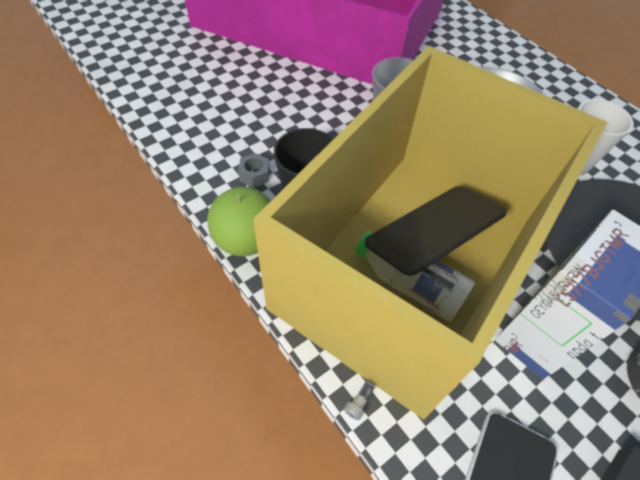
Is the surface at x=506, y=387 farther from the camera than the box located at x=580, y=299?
Yes
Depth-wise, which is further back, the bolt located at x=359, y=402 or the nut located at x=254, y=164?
The nut
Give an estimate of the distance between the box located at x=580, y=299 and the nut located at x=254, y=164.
16.4 inches
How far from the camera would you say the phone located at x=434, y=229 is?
19.9 inches
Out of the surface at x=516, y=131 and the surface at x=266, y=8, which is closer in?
The surface at x=516, y=131
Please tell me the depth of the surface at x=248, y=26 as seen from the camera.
29.7 inches
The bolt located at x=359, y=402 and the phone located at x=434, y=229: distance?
7.8 inches
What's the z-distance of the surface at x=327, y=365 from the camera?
19.0 inches
